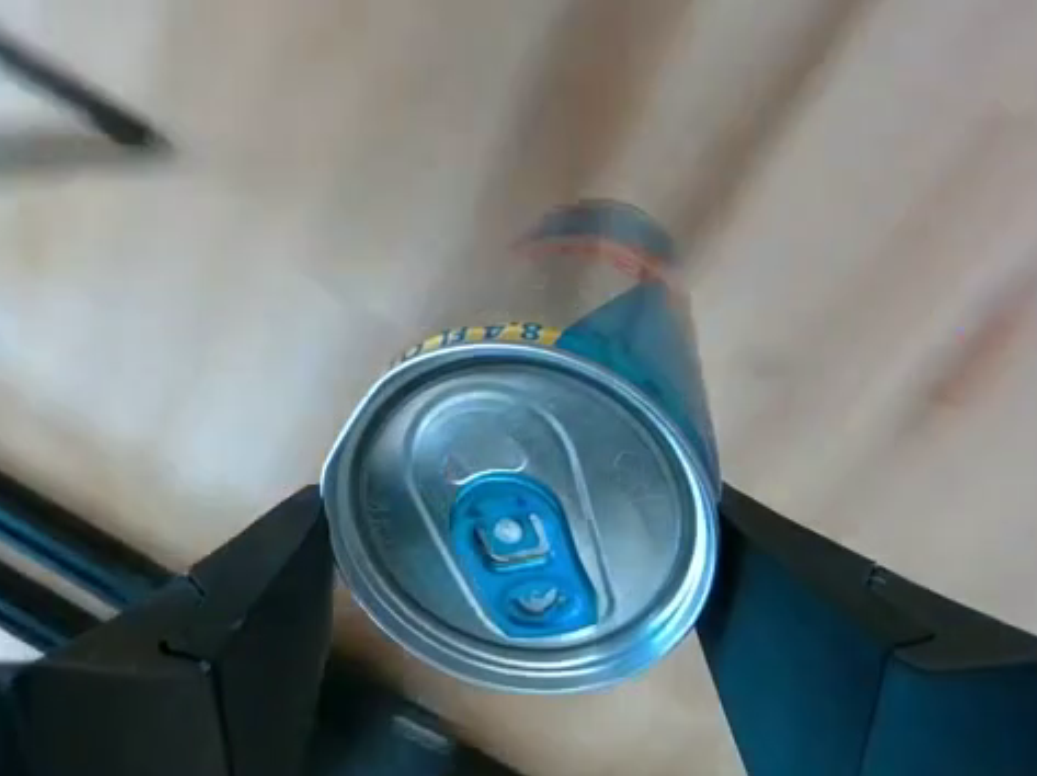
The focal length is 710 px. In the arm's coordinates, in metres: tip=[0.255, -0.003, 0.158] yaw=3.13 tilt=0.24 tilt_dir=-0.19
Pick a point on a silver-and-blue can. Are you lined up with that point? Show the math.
Silver-and-blue can: at (522, 478)
Going straight down, the gripper lands at: (509, 518)
Error right in the image ≈ 0.004 m
Error up in the image ≈ 0.014 m
Image right, in the arm's axes = (cos(yaw), sin(yaw)) = (cos(3.13), sin(3.13)) = (-1.000, 0.012)
Image up, in the arm's axes = (-sin(yaw), cos(yaw)) = (-0.012, -1.000)
Move = error right × image right + error up × image up = 0.004 × (-1.000, 0.012) + 0.014 × (-0.012, -1.000) = (-0.004, -0.014) m
Target = tip + move = (0.255, -0.003) + (-0.004, -0.014) = (0.251, -0.017) m
Length of the move = √((-0.004)² + (-0.014)²) = 0.015 m
Lined up (within 0.02 m)? 0.015 < 0.02, so yes
